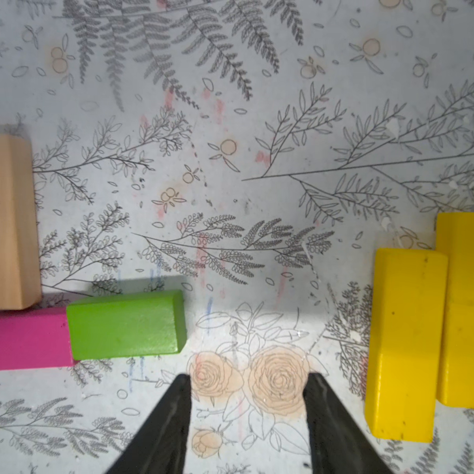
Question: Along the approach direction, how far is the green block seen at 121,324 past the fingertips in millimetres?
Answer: 46 mm

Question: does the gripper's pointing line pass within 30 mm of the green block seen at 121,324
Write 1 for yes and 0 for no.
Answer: 0

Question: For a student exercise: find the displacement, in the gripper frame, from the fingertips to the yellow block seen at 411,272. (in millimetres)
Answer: 79 mm right / 15 mm up / 47 mm forward

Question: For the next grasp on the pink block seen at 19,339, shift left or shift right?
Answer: left

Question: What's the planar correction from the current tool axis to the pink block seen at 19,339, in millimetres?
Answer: 129 mm left / 26 mm down

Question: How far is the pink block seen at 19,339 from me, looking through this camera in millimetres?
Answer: 148 mm

